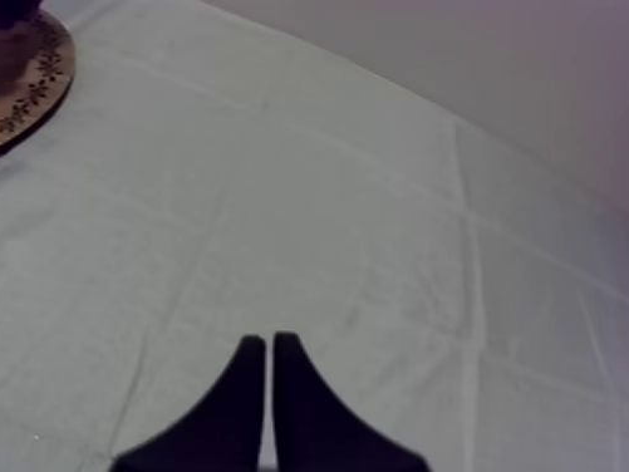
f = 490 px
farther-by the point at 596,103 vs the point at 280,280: 21.8 centimeters
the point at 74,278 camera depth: 28.8 centimeters
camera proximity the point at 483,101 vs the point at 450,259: the point at 450,259
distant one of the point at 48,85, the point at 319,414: the point at 48,85
